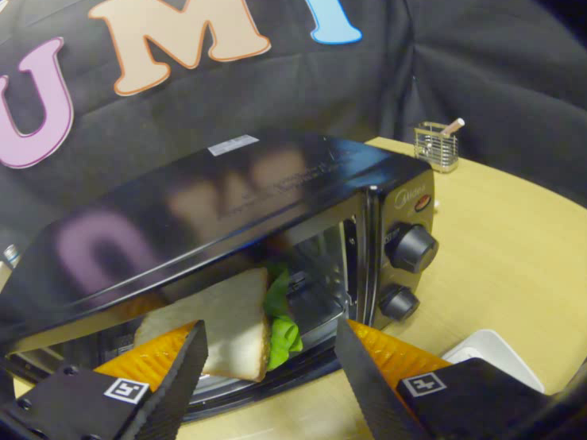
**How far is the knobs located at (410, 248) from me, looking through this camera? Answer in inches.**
Looks like 6 in.

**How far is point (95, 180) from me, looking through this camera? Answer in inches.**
Looks like 17 in.

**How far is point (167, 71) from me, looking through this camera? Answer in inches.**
Looks like 16 in.

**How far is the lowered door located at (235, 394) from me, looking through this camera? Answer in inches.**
Looks like 7 in.

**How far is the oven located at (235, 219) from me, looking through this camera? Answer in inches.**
Looks like 5 in.

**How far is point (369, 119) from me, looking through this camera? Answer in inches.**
Looks like 27 in.

